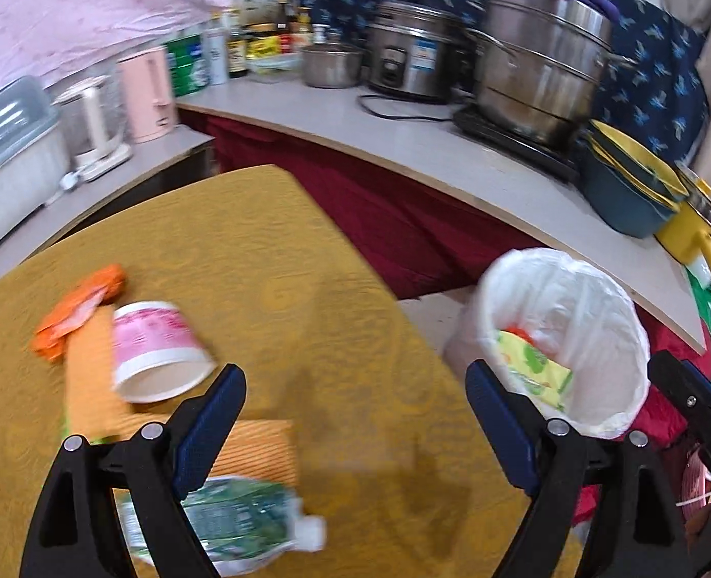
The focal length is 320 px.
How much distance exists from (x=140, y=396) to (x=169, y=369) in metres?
0.038

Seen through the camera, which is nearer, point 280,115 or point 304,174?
point 280,115

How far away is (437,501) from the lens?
19.6 centimetres

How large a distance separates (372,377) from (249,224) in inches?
9.61

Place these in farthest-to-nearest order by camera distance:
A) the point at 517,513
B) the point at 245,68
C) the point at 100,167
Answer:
the point at 245,68 → the point at 100,167 → the point at 517,513

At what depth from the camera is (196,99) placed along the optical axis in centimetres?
66.1

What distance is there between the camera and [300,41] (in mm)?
808

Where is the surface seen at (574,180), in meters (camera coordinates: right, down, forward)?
(0.441, -0.213, 0.494)

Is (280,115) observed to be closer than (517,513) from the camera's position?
No

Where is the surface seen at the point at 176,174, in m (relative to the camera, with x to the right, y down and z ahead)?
(-0.406, -0.254, 0.596)

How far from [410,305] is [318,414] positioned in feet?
1.339

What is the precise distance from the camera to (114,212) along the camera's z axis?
494 millimetres

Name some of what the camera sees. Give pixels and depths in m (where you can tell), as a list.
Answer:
- orange wrapper [81, 308]
- yellow patterned cloth [301, 303]: 0.308 m

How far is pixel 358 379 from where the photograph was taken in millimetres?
260

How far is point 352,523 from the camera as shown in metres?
0.184

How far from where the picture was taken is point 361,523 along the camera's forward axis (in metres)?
0.185

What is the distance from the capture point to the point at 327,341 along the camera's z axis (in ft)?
0.927

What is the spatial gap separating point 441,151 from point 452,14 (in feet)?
1.409
